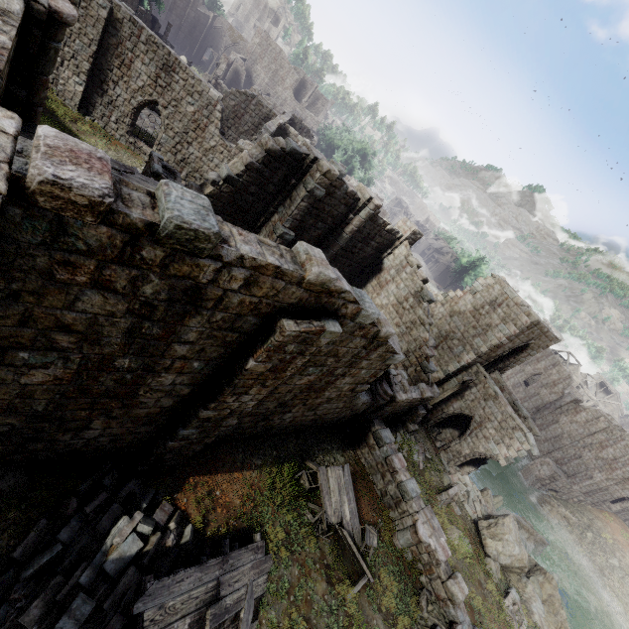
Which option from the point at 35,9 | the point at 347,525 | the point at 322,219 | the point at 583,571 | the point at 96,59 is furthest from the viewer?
the point at 583,571

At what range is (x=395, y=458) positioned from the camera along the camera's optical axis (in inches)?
545

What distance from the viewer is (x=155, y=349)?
17.3 feet

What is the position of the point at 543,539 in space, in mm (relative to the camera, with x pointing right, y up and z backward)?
(18687, -18338, -25944)

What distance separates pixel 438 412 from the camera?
22825mm

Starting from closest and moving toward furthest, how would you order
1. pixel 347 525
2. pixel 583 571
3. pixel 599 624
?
pixel 347 525 < pixel 599 624 < pixel 583 571

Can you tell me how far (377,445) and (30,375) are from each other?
12976 millimetres

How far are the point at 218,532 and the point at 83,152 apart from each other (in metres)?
9.54

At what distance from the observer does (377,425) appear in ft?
48.3

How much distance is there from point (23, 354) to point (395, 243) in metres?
19.8

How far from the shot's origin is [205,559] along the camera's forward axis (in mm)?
7184

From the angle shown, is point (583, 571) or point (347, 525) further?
point (583, 571)

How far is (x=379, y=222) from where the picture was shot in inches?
749

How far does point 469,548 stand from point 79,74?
1301 inches

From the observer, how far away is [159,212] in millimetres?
3621

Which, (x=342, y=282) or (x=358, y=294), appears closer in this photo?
(x=342, y=282)

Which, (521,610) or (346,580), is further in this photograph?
(521,610)

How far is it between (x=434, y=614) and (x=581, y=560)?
1199 inches

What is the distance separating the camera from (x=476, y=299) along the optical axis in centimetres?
2195

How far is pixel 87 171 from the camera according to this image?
9.87ft

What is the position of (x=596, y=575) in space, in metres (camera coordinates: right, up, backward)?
(25.90, -23.96, -29.14)

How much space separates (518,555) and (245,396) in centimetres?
1850

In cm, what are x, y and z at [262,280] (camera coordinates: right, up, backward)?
(-80, 53, -488)
